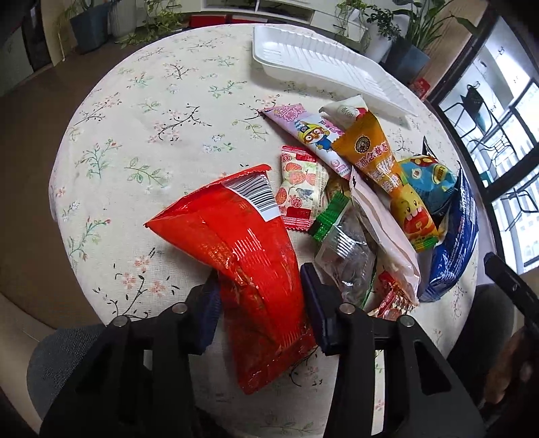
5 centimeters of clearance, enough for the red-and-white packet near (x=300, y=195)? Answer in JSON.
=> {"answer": true}
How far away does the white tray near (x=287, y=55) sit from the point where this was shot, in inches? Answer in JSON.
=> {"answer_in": 10.4}
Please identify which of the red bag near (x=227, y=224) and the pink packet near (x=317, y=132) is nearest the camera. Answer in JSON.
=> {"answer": "red bag"}
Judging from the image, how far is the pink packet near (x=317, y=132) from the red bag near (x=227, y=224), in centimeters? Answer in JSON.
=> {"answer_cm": 12.3}
